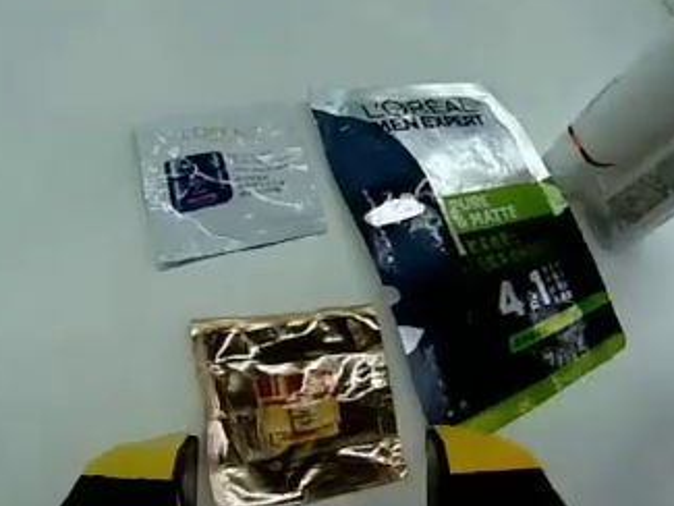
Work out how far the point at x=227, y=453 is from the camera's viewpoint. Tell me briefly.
The point at x=227, y=453 sits about 117 mm away.

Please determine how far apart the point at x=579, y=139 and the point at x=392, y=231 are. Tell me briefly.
Straight line: 109 mm.

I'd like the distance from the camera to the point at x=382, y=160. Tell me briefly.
Its depth is about 174 mm.

